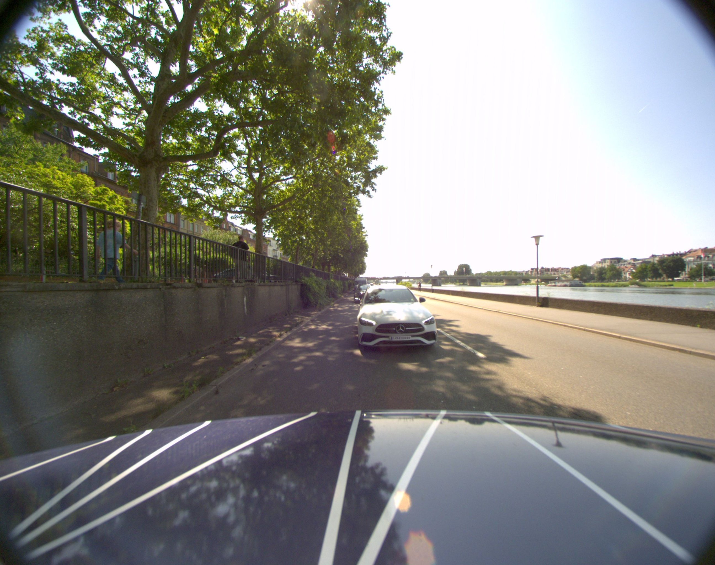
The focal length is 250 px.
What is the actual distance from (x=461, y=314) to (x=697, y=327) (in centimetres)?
713

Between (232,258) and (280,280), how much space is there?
4.08 m

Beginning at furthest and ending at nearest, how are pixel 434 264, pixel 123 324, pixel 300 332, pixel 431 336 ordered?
pixel 434 264 → pixel 300 332 → pixel 431 336 → pixel 123 324

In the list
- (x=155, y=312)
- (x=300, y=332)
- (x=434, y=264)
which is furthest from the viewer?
(x=434, y=264)

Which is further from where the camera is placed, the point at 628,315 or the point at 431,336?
the point at 628,315

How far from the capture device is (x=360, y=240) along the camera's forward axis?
53276mm

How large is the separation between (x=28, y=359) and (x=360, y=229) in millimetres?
42709

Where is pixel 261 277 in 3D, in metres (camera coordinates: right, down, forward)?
(-3.48, -0.28, 8.98)

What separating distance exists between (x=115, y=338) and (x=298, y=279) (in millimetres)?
10537

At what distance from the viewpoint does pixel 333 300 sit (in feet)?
69.9

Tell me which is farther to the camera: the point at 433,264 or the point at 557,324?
the point at 433,264

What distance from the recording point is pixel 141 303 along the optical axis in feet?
12.7

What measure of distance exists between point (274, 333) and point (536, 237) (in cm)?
1421

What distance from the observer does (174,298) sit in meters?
4.56

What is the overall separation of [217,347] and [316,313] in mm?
7438

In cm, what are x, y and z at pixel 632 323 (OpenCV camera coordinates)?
(973, 136, 893)

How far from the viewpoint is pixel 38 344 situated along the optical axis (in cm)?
263

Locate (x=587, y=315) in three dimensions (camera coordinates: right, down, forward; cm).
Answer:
(1000, 131, 1101)

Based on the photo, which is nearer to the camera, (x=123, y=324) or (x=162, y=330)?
(x=123, y=324)

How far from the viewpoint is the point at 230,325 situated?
640cm

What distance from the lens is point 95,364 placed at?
125 inches

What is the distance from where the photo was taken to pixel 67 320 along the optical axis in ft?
9.55

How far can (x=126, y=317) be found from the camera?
3628mm
